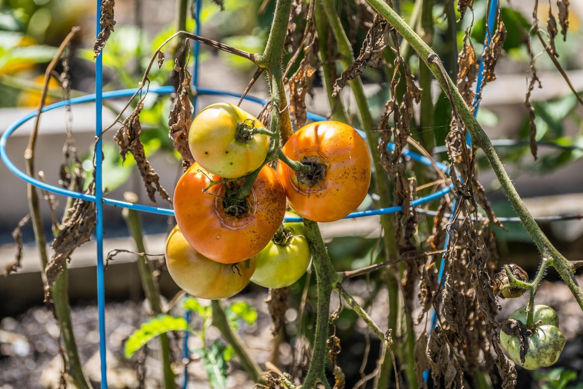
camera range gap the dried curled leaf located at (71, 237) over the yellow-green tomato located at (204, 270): 11.3 centimeters.
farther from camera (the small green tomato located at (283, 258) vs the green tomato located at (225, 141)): The small green tomato.
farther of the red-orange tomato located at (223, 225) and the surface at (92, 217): The surface at (92, 217).
